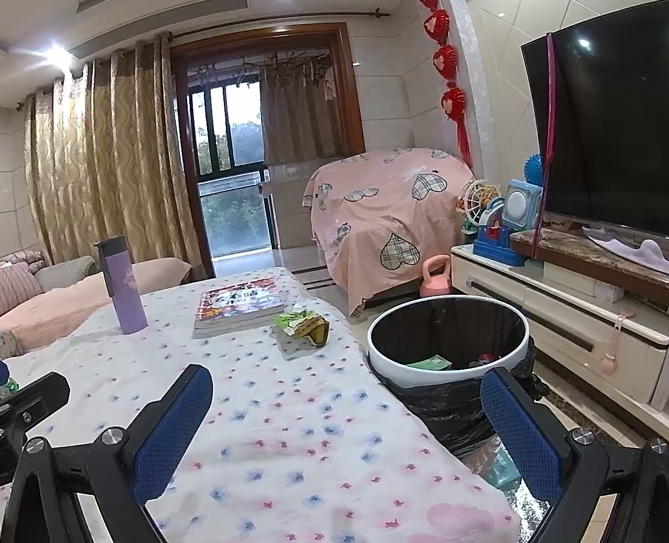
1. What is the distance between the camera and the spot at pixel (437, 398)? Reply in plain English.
The camera is 27.8 cm from the spot at pixel (437, 398).
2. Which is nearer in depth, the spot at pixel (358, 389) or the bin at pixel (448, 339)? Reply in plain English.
The nearer one is the spot at pixel (358, 389).
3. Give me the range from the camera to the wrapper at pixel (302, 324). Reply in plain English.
It's about 43.2 cm away.
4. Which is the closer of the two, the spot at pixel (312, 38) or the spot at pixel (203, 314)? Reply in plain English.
Should be the spot at pixel (203, 314).
